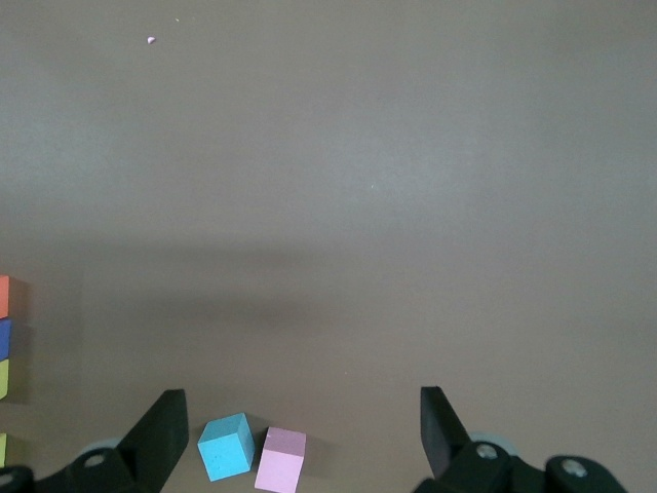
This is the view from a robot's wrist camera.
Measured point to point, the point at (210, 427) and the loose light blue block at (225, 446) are 1.9 inches apart.
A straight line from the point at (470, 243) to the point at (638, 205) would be 9.9 inches long.
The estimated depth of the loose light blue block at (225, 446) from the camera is 21.8 inches.
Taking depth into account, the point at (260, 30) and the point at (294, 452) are 23.5 inches apart.
